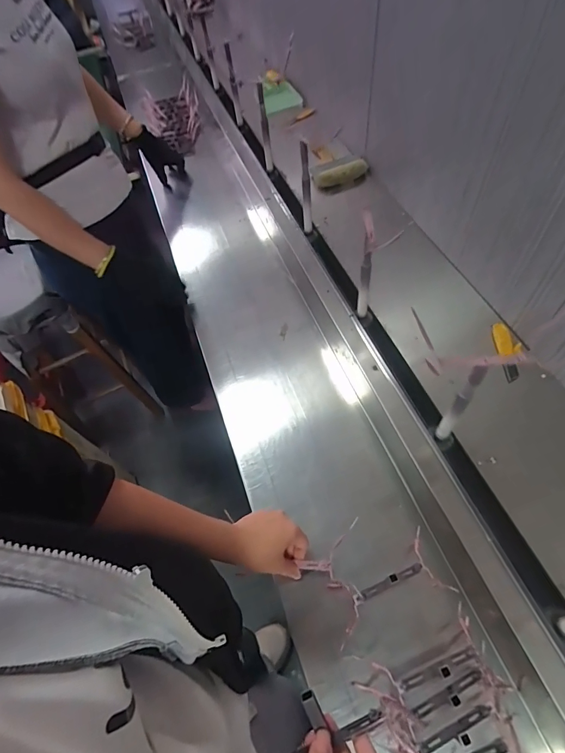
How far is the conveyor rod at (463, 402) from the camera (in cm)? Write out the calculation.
Endpoints: (482, 365), (438, 441)
Physical span ~ 10.9 cm
Apparent span = sqrt((482 - 438)**2 + (441 - 365)**2) = 88 px
Focal length ~ 400 px
Distance = focal length * physical span / apparent span = 400 * 10.9 / 88 = 49.5 cm
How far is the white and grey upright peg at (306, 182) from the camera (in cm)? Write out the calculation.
Endpoints: (303, 140), (308, 235)
Physical span ~ 18.6 cm
Apparent span = sqrt((308 - 303)**2 + (235 - 140)**2) = 95 px
Distance = focal length * physical span / apparent span = 400 * 18.6 / 95 = 78.3 cm
